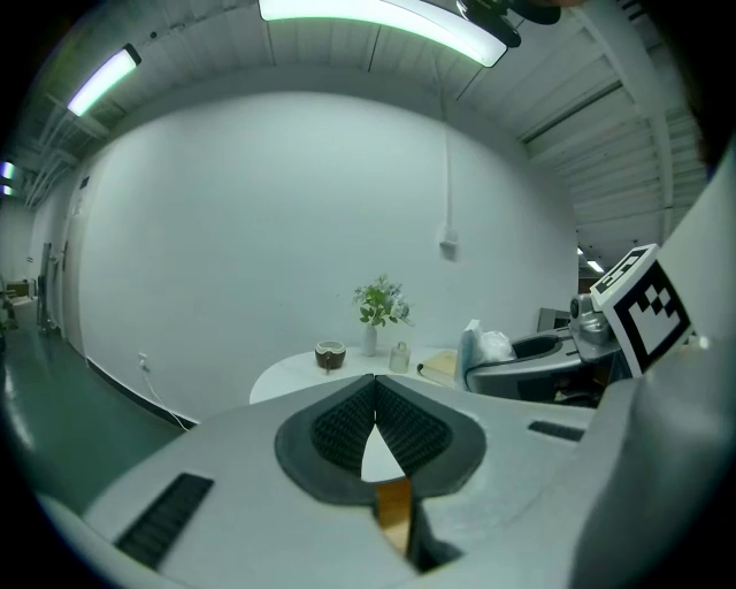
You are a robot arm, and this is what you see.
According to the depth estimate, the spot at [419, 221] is 83 centimetres from the camera.
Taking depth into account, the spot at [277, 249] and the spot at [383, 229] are 49 centimetres apart.
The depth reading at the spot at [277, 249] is 70 centimetres.
